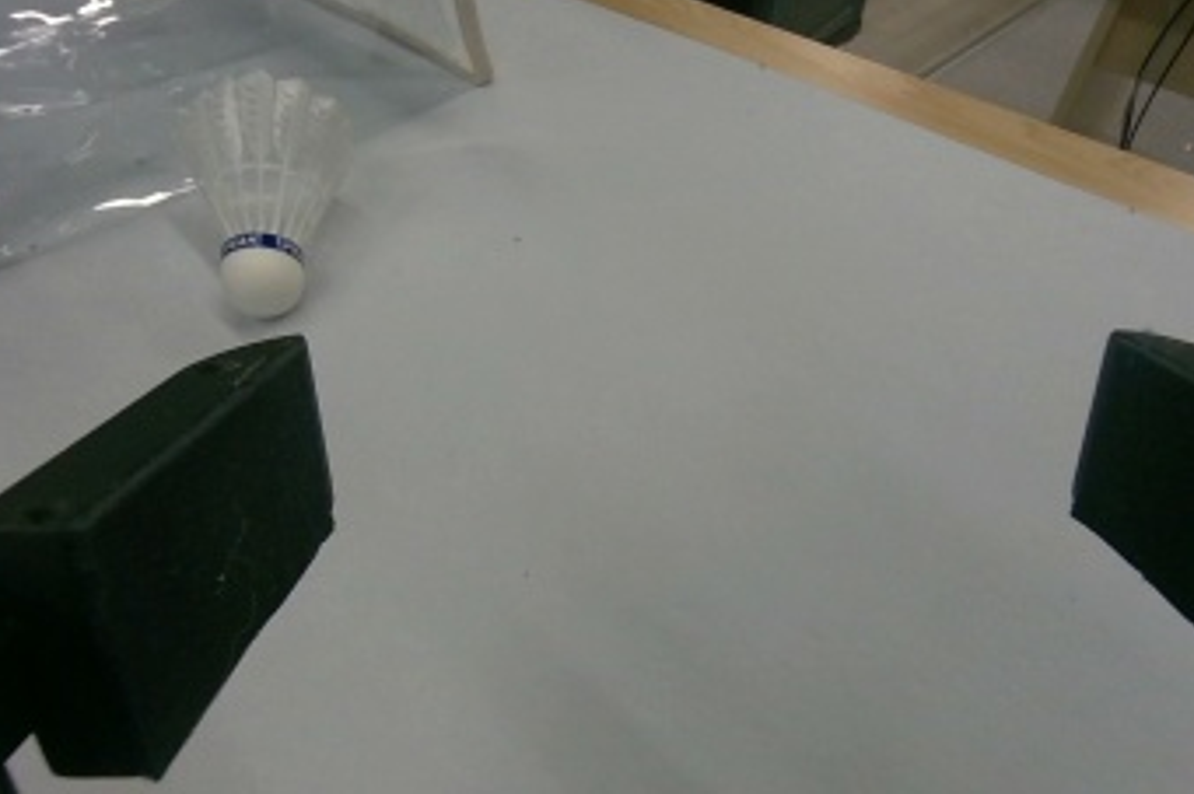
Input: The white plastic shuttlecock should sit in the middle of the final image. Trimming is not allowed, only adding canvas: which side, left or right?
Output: left
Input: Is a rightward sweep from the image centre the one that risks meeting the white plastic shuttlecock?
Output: no
